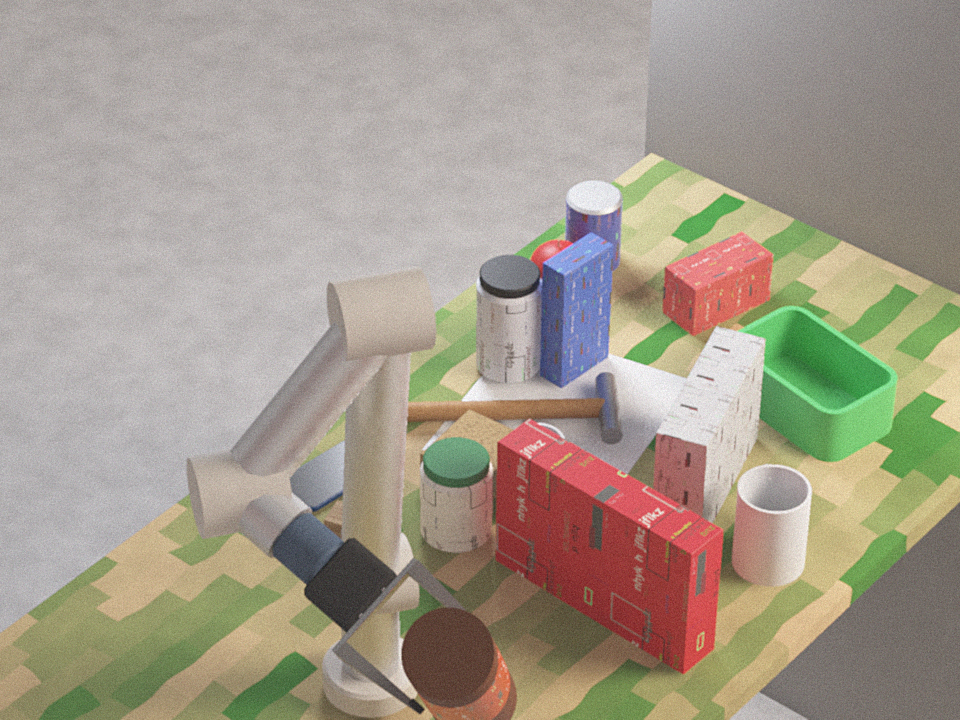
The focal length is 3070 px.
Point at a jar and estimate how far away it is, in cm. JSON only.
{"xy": [456, 495], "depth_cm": 358.5}
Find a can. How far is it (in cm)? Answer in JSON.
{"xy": [595, 214], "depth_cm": 400.1}
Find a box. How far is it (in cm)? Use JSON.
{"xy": [576, 310], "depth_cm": 383.1}
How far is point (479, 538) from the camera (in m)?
3.641
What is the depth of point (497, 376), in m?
3.884
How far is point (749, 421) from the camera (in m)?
3.748
